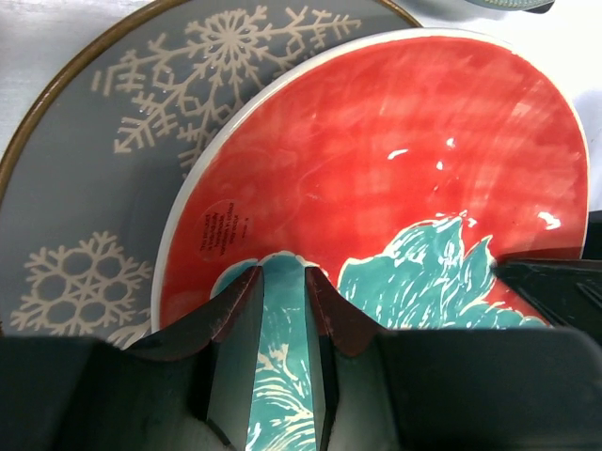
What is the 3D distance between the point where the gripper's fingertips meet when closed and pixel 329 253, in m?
0.02

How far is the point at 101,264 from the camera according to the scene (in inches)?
4.90

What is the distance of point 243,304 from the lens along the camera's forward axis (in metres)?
0.11

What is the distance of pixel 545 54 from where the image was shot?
212 mm

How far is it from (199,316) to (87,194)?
56 mm

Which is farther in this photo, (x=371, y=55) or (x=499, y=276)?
(x=499, y=276)

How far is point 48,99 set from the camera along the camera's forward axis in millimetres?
95

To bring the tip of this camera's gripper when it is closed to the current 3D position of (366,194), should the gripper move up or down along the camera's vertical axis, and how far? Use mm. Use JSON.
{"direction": "up", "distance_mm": 33}

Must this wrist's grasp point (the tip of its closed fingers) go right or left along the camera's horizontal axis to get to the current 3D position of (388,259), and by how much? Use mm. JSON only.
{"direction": "right", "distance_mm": 49}

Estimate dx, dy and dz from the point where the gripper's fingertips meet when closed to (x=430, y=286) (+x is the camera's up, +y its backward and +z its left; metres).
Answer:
(-0.011, -0.038, -0.074)

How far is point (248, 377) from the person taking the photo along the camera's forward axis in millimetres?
122

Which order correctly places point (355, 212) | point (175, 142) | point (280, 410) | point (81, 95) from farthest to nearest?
1. point (280, 410)
2. point (355, 212)
3. point (175, 142)
4. point (81, 95)

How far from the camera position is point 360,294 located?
0.17 meters

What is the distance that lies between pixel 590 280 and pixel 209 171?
0.18 metres

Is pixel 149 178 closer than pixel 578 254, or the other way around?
pixel 149 178

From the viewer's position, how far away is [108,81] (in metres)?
0.10

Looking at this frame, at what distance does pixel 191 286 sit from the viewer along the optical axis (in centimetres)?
13.2

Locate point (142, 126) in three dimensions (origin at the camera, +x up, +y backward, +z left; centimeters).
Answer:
(3.2, -11.3, 4.8)

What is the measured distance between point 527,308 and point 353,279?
0.12m

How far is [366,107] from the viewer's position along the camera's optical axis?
5.26 inches

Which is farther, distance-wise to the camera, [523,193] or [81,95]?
[523,193]

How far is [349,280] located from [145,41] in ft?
0.40

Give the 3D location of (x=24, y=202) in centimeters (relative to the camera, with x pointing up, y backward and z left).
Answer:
(0.8, -10.2, 7.6)

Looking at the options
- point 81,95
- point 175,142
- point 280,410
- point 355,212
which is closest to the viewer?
point 81,95

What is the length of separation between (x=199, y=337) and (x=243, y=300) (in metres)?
0.03

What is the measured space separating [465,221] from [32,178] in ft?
0.57

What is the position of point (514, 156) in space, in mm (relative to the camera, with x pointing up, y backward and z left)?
(35, -168, -101)
